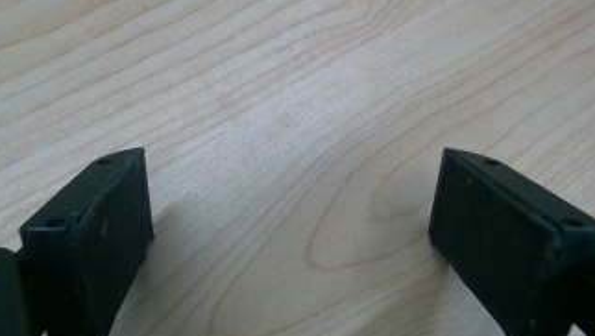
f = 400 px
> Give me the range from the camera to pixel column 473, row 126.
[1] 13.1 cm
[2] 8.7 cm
1
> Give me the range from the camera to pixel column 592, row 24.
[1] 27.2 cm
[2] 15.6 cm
2
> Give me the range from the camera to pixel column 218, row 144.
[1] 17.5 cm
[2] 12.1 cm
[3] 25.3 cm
2
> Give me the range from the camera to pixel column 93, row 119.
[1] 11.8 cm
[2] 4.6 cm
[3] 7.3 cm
1
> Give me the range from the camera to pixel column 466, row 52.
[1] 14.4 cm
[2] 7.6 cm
1
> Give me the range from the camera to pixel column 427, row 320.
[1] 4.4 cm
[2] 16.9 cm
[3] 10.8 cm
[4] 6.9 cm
3
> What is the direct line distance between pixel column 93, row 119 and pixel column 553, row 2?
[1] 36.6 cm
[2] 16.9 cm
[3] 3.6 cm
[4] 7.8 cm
2
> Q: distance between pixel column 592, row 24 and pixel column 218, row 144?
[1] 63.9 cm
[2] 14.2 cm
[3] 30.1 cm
2
